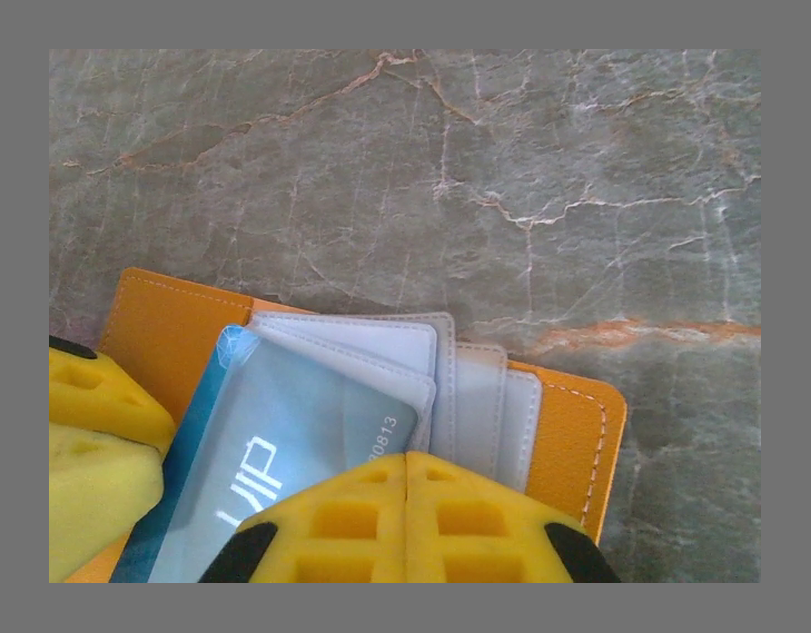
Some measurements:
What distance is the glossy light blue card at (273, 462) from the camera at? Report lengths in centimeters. That's 9.9 cm.
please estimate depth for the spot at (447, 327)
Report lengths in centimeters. Around 10.0 cm.
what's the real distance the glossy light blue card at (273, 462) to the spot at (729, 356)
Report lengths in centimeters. About 9.7 cm apart.
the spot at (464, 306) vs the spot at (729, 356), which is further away The spot at (464, 306), I'd say.
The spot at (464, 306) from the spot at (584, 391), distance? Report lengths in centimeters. Estimated: 3.4 cm.
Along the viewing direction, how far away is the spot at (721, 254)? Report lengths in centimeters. It's about 8.7 cm away.
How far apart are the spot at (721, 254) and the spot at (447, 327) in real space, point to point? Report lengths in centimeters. I'd say 5.8 cm.
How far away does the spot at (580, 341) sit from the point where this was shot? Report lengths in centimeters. I'd estimate 9.4 cm.
